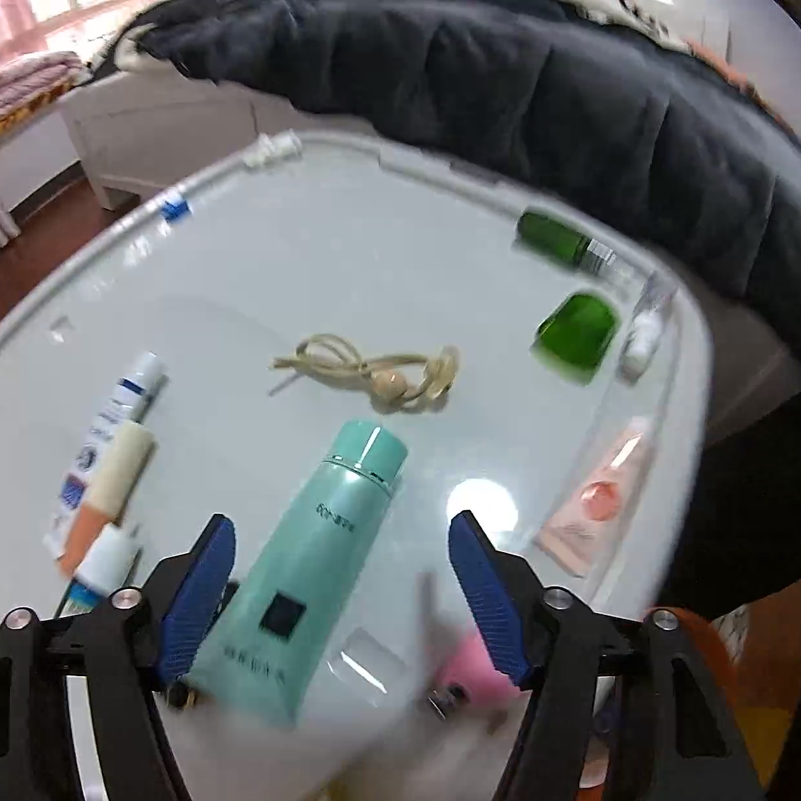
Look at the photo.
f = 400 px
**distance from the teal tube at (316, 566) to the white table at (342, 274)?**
about 0.17 metres

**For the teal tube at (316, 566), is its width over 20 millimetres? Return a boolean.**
true

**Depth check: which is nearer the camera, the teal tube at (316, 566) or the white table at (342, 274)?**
the teal tube

